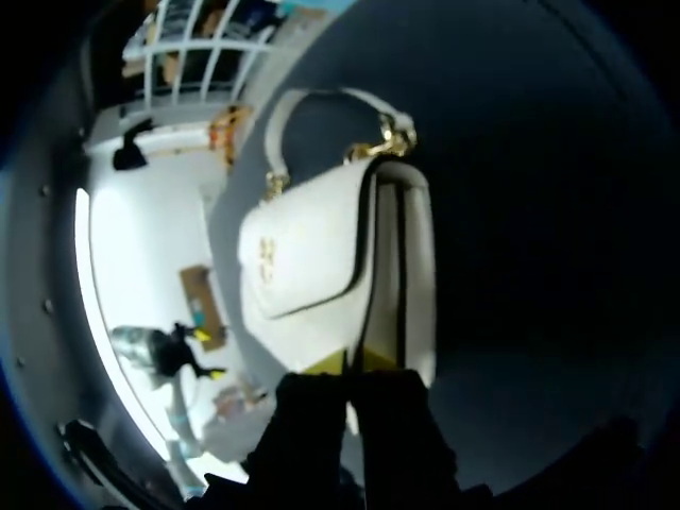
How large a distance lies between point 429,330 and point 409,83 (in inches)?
5.92

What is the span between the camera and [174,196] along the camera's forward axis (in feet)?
6.794

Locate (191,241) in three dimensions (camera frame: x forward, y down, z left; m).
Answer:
(2.250, -0.270, 1.914)

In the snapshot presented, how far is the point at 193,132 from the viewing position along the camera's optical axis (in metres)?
2.193

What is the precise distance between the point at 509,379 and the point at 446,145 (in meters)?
0.138

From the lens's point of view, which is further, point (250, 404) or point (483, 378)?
point (250, 404)

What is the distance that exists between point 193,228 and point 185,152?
1081 mm

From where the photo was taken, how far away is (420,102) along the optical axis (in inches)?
4.03

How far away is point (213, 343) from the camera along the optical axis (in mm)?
1936

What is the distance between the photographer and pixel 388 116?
0.118 metres

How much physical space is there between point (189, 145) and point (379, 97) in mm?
3366

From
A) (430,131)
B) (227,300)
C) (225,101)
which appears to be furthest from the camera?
(225,101)

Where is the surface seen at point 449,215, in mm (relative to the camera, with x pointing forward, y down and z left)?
(111, -26, -53)

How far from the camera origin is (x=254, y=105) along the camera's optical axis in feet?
6.749

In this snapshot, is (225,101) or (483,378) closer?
(483,378)

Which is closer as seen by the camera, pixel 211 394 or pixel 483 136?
pixel 483 136

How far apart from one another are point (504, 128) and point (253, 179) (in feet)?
1.090

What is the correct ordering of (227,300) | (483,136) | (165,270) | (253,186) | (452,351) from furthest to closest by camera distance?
(165,270) > (227,300) > (253,186) > (452,351) > (483,136)

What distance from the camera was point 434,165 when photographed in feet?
0.360

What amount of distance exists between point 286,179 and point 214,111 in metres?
3.574

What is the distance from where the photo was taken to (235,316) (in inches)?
29.73

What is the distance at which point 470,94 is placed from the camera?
0.080 m

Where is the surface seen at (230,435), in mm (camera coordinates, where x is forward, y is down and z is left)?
(1318, 1468, 1028)
